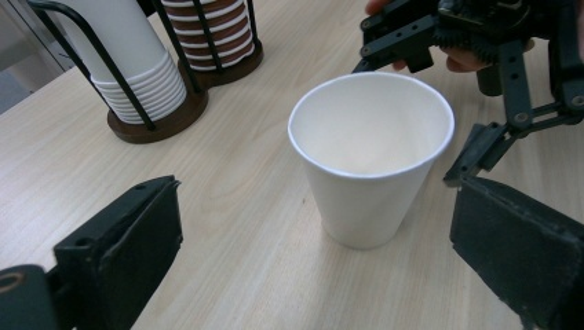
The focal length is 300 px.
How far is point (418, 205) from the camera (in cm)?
20.9
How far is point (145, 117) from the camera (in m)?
0.274
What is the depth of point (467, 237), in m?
0.084
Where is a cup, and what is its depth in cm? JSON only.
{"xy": [372, 121], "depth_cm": 18.2}
